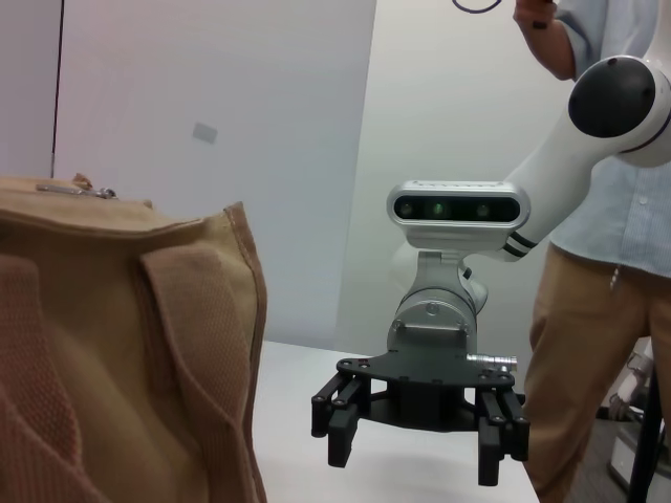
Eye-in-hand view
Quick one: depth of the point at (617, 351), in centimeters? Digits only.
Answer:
104.9
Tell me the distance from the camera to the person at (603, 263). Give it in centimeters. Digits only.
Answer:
101.6
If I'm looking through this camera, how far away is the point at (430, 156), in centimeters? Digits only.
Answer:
201.0
